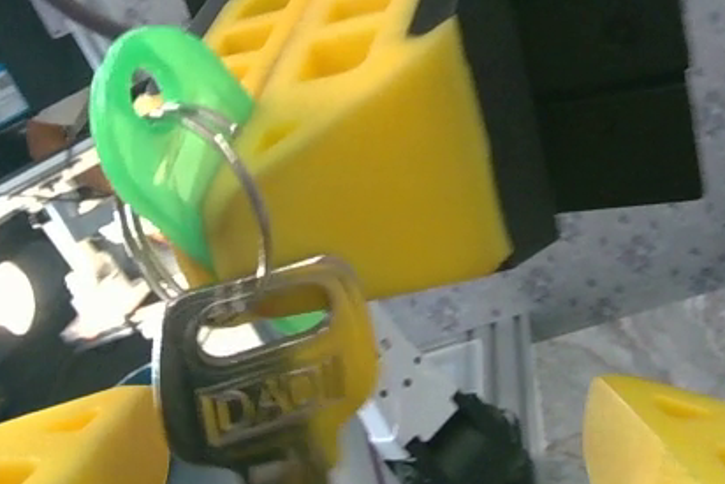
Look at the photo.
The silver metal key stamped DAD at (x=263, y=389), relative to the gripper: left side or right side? Left.
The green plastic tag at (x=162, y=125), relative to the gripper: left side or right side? Left.
